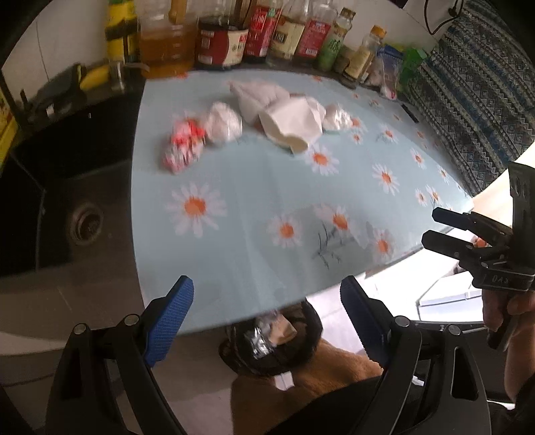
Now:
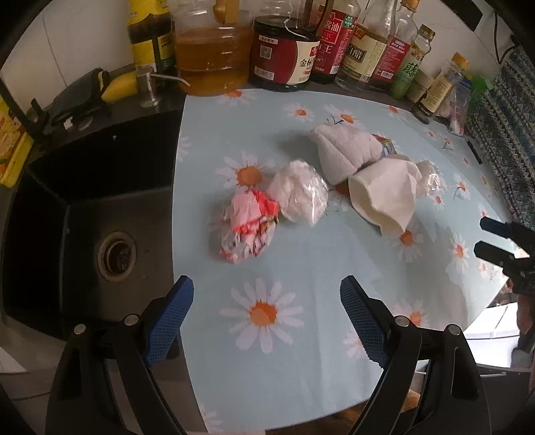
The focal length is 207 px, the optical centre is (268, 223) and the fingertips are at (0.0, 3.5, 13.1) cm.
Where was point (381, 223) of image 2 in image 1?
[290, 143]
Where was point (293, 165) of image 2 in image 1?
[214, 105]
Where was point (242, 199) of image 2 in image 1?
[179, 124]
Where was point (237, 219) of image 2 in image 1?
[175, 134]
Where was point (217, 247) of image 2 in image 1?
[162, 160]
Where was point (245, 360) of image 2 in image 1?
[182, 242]
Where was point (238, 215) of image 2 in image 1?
[175, 132]
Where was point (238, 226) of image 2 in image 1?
[175, 138]
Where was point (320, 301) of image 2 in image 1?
[241, 198]
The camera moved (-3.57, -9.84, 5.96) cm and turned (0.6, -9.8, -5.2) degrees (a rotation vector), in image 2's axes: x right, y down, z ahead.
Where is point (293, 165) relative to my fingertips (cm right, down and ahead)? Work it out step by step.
In image 1: (214, 105)
Lens distortion: too large to triangulate
Estimated depth ≈ 17.0 cm
Right of the camera = (x - centre x) * depth / focal length = (293 - 268) * 17.0 / 207 = 2.1 cm
Down from the camera = (y - centre y) * depth / focal length = (165 - 223) * 17.0 / 207 = -4.8 cm
From the fingertips = (right, down, depth) - fingertips = (2.1, -4.8, 17.0) - (0.0, 3.5, 13.1) = (2.1, -8.3, 3.9) cm
Would closing now pinch that exact spot? no
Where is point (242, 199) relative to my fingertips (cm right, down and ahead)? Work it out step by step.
In image 1: (179, 124)
Lens distortion: too large to triangulate
Estimated depth ≈ 15.8 cm
Right of the camera = (x - centre x) * depth / focal length = (242 - 268) * 15.8 / 207 = -2.0 cm
Down from the camera = (y - centre y) * depth / focal length = (199 - 223) * 15.8 / 207 = -1.8 cm
From the fingertips = (right, down, depth) - fingertips = (-2.0, -1.8, 15.8) - (0.0, 3.5, 13.1) = (-2.0, -5.3, 2.7) cm
Would closing now pinch that exact spot? no
